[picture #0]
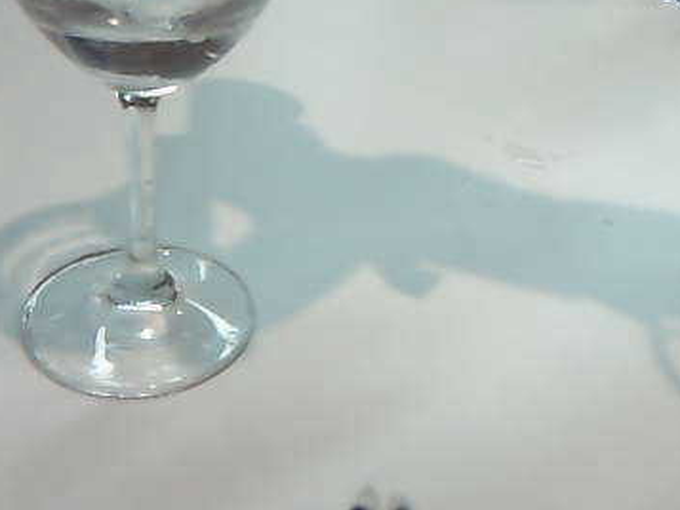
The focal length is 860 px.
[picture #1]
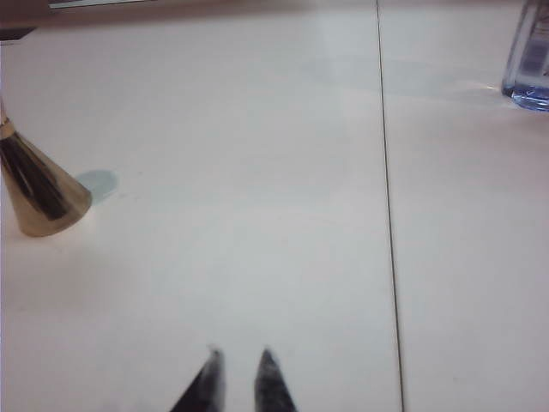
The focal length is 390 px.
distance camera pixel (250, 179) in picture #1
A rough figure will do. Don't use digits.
two hundred ninety millimetres
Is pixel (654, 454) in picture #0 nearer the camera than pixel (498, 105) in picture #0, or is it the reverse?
pixel (654, 454) in picture #0
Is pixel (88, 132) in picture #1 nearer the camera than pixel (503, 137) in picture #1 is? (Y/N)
N
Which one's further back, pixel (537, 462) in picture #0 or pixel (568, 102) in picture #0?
pixel (568, 102) in picture #0
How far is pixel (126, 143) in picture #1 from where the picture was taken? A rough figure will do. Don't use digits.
three hundred forty-six millimetres
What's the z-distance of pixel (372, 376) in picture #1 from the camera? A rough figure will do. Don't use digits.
one hundred seventy-eight millimetres
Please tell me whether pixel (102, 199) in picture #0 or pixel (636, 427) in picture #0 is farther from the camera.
pixel (102, 199) in picture #0
